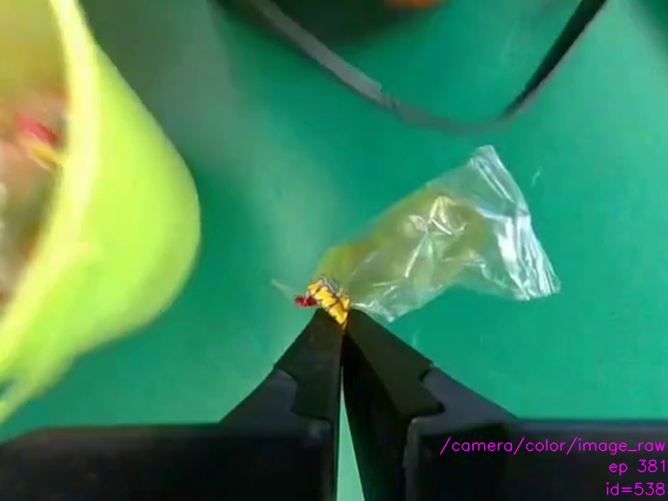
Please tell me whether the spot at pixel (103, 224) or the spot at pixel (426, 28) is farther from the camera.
My answer is the spot at pixel (426, 28).
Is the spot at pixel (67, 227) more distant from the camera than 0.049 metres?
yes
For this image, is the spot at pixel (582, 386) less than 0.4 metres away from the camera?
yes
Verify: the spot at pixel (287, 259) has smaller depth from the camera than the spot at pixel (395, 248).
no
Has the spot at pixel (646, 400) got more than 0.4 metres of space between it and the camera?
no
